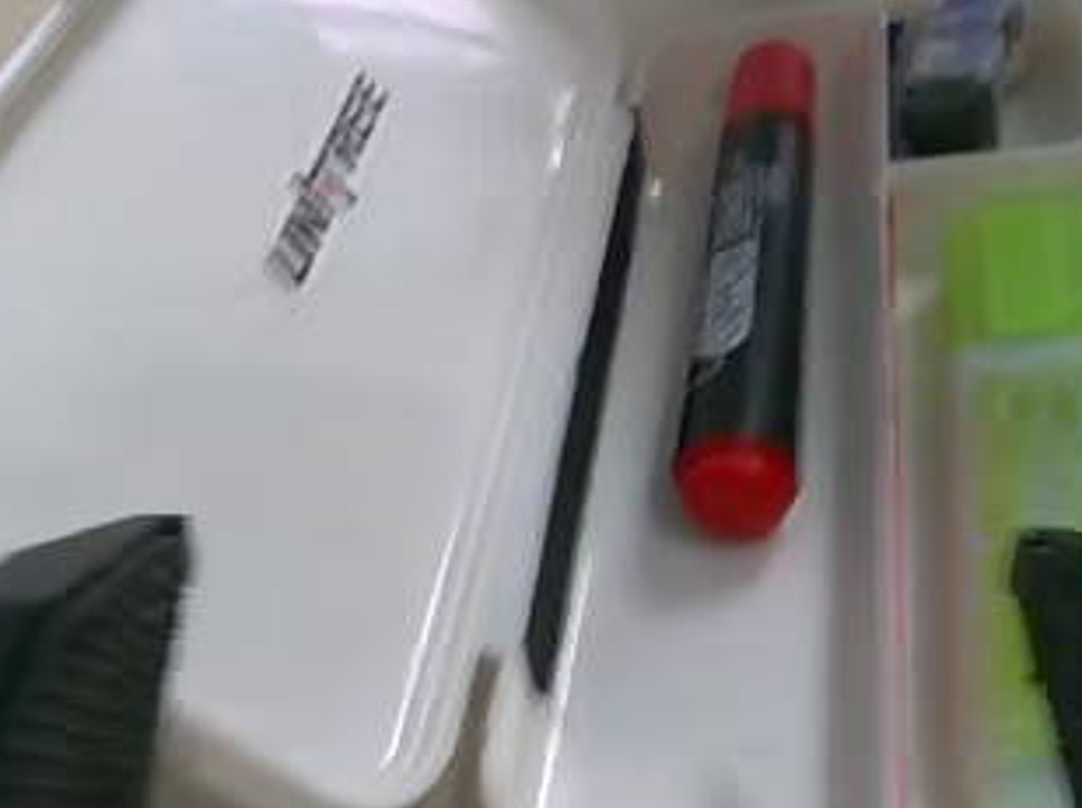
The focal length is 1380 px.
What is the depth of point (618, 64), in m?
0.271
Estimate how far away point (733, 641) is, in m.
0.182
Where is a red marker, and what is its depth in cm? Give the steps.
Location: (737, 473)
Edges: (701, 288), (803, 292)
Apparent size = √((803 - 701)² + (292 - 288)²) = 102 px
Real size ≈ 1.5 cm
Distance from the camera = focal length · real size / apparent size = 1380 · 1.5 / 102 = 20.3 cm
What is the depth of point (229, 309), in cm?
17.5
